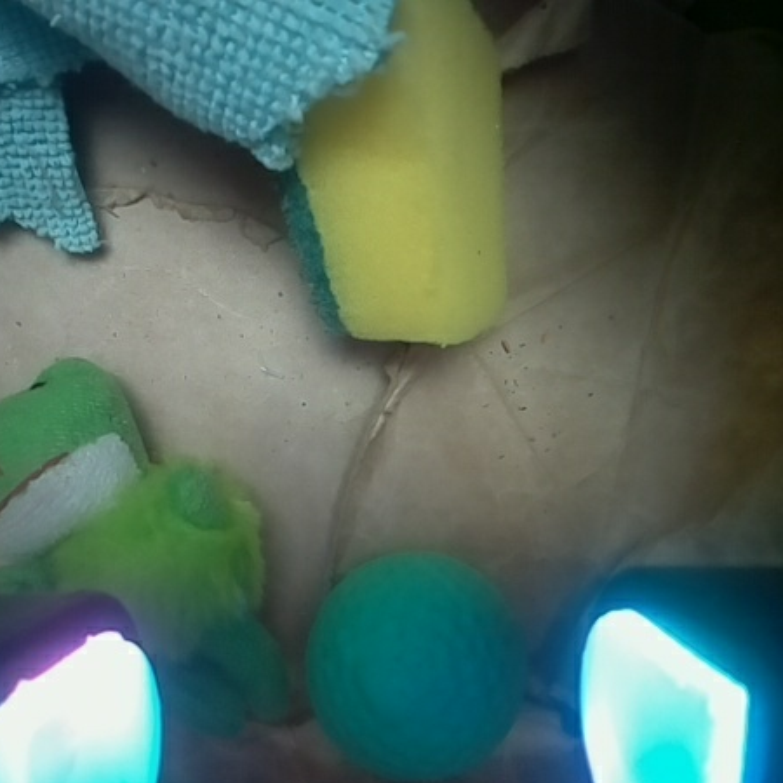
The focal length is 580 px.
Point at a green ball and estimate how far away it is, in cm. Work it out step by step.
Position in the image: (418, 665)
Opposite edges: (415, 554), (415, 780)
Apparent size = 780 - 554 = 226 px
True size ≈ 4.2 cm
Depth = focal length · true size / apparent size = 580 · 4.2 / 226 = 10.8 cm
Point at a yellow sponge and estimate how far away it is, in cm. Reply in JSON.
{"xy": [394, 204], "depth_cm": 9.1}
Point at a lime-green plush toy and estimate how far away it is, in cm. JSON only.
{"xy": [61, 495], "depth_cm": 10.2}
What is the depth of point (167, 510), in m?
0.109
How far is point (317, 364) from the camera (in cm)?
13.6
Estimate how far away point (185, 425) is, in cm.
13.6
